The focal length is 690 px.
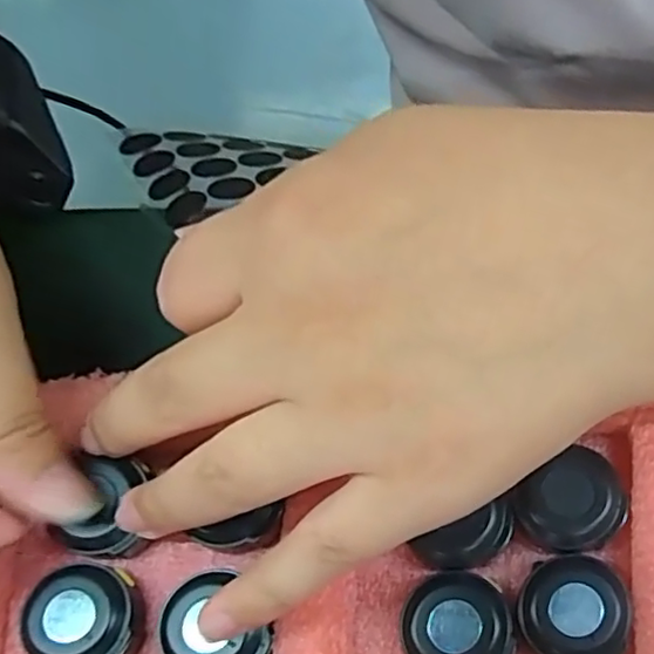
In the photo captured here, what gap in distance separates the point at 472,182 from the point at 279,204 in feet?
0.131

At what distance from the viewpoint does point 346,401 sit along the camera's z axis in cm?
14.8

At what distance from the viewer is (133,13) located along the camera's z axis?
4.360 feet

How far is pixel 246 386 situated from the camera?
159 mm

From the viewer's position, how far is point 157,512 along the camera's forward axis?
182mm

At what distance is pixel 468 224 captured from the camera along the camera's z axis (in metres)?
0.144

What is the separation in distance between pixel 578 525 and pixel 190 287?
0.114 m

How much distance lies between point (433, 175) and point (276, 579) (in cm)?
9.3

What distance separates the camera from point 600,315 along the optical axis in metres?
0.135

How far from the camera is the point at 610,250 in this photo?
134mm

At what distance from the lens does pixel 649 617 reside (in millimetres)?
156

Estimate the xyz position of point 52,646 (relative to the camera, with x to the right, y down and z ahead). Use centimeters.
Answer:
(-7.0, 8.5, 18.5)

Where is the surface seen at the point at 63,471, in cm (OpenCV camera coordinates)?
(-6.6, 4.0, 19.4)

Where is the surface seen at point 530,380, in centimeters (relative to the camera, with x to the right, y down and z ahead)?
(4.3, 1.2, 14.0)

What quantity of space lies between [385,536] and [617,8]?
0.529 ft

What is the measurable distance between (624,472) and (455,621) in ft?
0.203

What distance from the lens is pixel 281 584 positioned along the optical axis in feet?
0.506
